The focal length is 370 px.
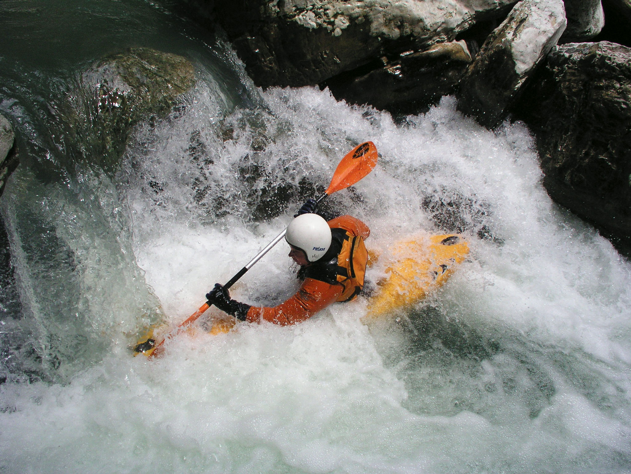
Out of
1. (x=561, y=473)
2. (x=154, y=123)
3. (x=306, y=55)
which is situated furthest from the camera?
(x=306, y=55)

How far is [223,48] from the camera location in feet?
14.4

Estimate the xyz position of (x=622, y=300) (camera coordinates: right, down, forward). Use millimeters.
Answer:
(2789, 575, 3322)

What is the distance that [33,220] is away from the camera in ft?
8.93

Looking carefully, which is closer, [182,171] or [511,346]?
[511,346]

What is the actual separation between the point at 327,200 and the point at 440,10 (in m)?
2.65

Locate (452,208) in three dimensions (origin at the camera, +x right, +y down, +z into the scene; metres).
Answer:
(1.43, -0.30, 3.81)

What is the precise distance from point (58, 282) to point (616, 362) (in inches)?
169

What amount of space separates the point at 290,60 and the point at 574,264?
3718 millimetres

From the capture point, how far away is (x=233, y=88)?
4.23 m

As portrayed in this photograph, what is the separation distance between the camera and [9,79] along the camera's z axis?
303 centimetres

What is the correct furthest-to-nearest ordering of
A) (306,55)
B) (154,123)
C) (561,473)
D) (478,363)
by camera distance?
(306,55)
(154,123)
(478,363)
(561,473)

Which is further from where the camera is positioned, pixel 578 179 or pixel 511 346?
pixel 578 179

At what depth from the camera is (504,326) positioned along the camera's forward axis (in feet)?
9.78

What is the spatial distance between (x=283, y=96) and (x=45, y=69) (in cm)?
229

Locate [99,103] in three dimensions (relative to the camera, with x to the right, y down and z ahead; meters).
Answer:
(-1.92, -1.19, 3.26)

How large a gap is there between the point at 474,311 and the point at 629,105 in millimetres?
2379

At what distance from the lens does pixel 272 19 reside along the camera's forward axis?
407 centimetres

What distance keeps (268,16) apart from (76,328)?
3624 mm

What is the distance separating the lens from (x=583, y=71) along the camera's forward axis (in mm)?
3691

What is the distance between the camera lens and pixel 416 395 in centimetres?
259

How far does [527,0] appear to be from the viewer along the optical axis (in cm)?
404

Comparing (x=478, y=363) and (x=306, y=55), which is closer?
(x=478, y=363)
